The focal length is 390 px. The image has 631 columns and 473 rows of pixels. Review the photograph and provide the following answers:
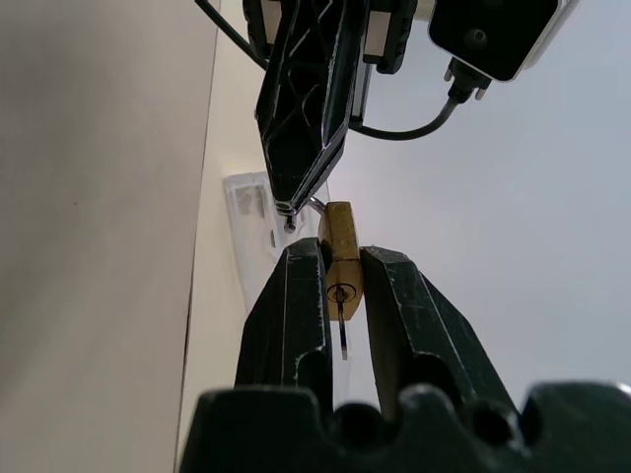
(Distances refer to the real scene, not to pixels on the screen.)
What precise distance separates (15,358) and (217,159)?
0.281 m

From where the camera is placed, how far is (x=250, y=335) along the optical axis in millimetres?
68

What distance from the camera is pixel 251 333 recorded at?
6.8 centimetres

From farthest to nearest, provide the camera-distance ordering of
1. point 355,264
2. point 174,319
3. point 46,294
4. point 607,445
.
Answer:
point 174,319 → point 46,294 → point 355,264 → point 607,445

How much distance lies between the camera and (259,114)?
0.110 meters

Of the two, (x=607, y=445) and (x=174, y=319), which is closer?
(x=607, y=445)

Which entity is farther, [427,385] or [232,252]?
[232,252]

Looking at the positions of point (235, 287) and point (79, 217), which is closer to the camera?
point (79, 217)

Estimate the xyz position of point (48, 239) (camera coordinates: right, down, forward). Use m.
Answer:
(-0.132, 0.002, 0.194)

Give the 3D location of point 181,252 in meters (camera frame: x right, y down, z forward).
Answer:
(-0.107, 0.014, 0.324)

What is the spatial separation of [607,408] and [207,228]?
1.174 feet

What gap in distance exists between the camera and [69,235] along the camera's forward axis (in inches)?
8.16

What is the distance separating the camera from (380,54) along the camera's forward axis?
0.468 feet

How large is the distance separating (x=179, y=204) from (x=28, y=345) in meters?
0.171

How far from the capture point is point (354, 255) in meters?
0.101

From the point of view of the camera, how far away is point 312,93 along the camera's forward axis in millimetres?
108

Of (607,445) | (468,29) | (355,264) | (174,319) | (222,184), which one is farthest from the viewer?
(222,184)

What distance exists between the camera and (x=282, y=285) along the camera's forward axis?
7.5 centimetres

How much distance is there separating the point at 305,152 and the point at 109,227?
0.181m

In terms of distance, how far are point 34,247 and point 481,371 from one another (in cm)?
20.4

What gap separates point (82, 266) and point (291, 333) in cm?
19.6

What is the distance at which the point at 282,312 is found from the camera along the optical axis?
68 millimetres

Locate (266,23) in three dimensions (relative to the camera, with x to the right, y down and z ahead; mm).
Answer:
(-15, -73, 132)
